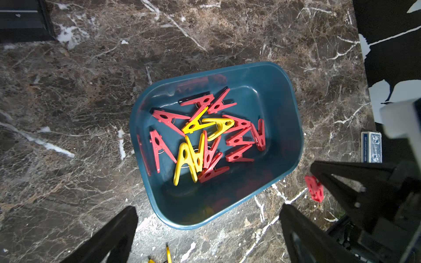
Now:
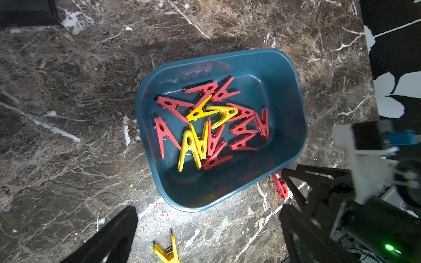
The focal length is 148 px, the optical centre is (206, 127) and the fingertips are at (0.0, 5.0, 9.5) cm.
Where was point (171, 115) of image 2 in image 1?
[167, 128]
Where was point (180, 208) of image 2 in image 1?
[174, 225]
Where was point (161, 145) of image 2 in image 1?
[156, 159]
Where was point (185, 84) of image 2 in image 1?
[182, 97]
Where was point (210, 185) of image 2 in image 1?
[206, 197]
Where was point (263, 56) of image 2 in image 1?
[258, 69]
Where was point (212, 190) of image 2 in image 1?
[209, 203]
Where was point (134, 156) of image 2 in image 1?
[129, 170]
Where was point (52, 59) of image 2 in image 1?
[46, 75]
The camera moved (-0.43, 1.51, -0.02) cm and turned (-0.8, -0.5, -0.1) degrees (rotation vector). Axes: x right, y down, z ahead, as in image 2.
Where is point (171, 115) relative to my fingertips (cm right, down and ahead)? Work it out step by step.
Same point in image 1: (167, 128)
Lens distortion: small, but non-square pixels can throw off triangulation
Depth by eye ~ 22.6 cm
Right of the camera = (x - centre x) * depth / focal length = (171 - 206) * 22.6 / 148 = -5.3 cm
Down from the camera = (y - centre y) * depth / focal length = (115 - 127) * 22.6 / 148 = -1.8 cm
Offset = (right, down, depth) - fingertips = (-5.3, -1.8, 22.6) - (0.0, 5.0, 9.5) = (-5.3, -6.8, 13.1) cm
If I closed now, would that point be between the fingertips? no
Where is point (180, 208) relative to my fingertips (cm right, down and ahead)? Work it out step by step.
Same point in image 1: (174, 225)
Lens distortion: small
With the camera's turn undone = (174, 225) rotated by (0.8, 0.5, 0.1) degrees = (175, 222)
Parallax in y = 222 - 208 = 14 px
Pixels from centre = 222 - 127 = 95 px
Depth = (focal length * move down - pixels from centre * move ahead) / parallax = (148 * 1.51 - 95 * (-0.02)) / 14 = (223.48 - (-1.9)) / 14 = 225.38 / 14 = 16.1 cm
Right of the camera ~ -2.9 cm
Down from the camera ~ 8.2 cm
Offset = (right, down, depth) - fingertips = (-2.9, 8.2, 16.1) - (0.0, 5.0, 9.5) = (-2.9, 3.2, 6.6) cm
If I closed now, would that point be between the fingertips? no
